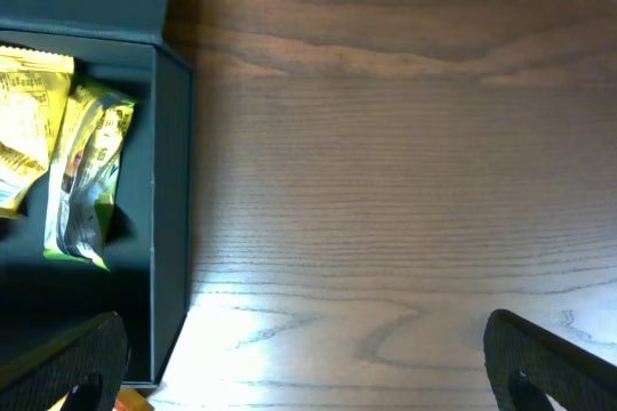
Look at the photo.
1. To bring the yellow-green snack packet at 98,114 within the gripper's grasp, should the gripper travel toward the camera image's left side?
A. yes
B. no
A
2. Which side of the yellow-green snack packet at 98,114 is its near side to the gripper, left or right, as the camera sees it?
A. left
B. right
B
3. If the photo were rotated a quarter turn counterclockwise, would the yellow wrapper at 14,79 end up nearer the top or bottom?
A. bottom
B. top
A
